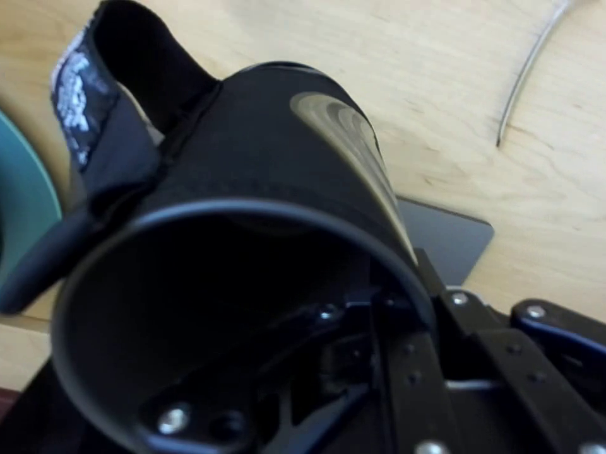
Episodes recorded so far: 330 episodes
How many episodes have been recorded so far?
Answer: 330 episodes
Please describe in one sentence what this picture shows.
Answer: A robotic gripper is positioned at the rim of a dark, cup-like container with a black sleeve and strap, above a light wooden surface with a teal round object at the left edge.
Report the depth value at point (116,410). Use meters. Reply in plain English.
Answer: 0.130 m, roughly.
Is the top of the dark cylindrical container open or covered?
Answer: The top of the container is open.
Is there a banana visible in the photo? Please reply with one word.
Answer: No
